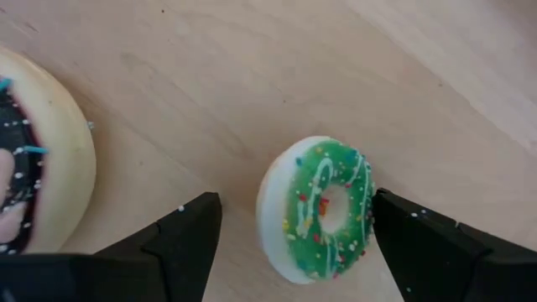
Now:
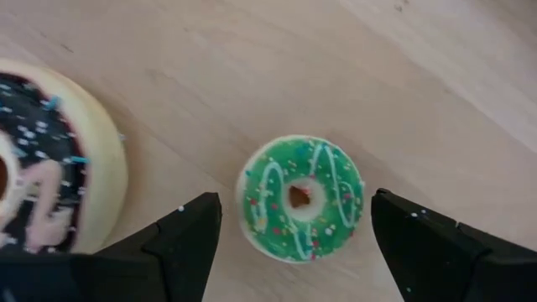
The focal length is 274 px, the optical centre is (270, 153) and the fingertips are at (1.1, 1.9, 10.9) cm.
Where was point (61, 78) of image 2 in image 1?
[16, 56]
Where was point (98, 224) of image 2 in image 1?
[60, 221]
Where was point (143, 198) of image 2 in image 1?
[114, 193]
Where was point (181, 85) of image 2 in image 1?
[159, 72]
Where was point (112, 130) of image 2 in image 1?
[77, 117]
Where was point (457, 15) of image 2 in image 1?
[456, 4]
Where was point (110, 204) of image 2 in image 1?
[73, 200]
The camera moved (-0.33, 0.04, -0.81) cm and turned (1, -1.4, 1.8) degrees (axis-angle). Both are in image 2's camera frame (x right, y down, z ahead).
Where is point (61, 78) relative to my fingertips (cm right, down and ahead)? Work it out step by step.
Same point in image 1: (16, 56)
Lens distortion: small
Corrected for the turn = (16, 56) rotated by (-1, 1.4, -1.8) degrees = (27, 71)
Parallax in x = 27 − 61 = -34 px
Pixels from centre = 27 − 270 = -243 px
Depth = (focal length × move right − pixels from centre × move ahead) ÷ parallax = (274 × (-0.33) − (-243) × (-0.81)) ÷ (-34) = (-90.42 − 196.83) ÷ (-34) = -287.25 ÷ (-34) = 8.4 cm
Right of the camera = (x − centre x) × depth ÷ focal length = (61 − 270) × 8.4 ÷ 274 = -6.4 cm
Down from the camera = (y − centre y) × depth ÷ focal length = (78 − 153) × 8.4 ÷ 274 = -2.3 cm
Offset = (right, down, depth) − fingertips = (-6.4, -2.3, 8.4) − (1.1, 1.9, 10.9) = (-7.5, -4.2, -2.5) cm
Would the fingertips close on that exact spot? no
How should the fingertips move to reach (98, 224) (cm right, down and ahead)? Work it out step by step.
Same point in image 1: (60, 221)
Lens distortion: small
Corrected for the turn = (60, 221) rotated by (-1, 1.4, -1.8) degrees = (72, 231)
Parallax in x = 72 − 98 = -26 px
Pixels from centre = 72 − 270 = -198 px
Depth = (focal length × move right − pixels from centre × move ahead) ÷ parallax = (274 × (-0.33) − (-198) × (-0.81)) ÷ (-26) = (-90.42 − 160.38) ÷ (-26) = -250.8 ÷ (-26) = 9.6 cm
Right of the camera = (x − centre x) × depth ÷ focal length = (98 − 270) × 9.6 ÷ 274 = -6.0 cm
Down from the camera = (y − centre y) × depth ÷ focal length = (224 − 153) × 9.6 ÷ 274 = 2.5 cm
Offset = (right, down, depth) − fingertips = (-6.0, 2.5, 9.6) − (1.1, 1.9, 10.9) = (-7.1, 0.6, -1.3) cm
Would the fingertips close on that exact spot? no
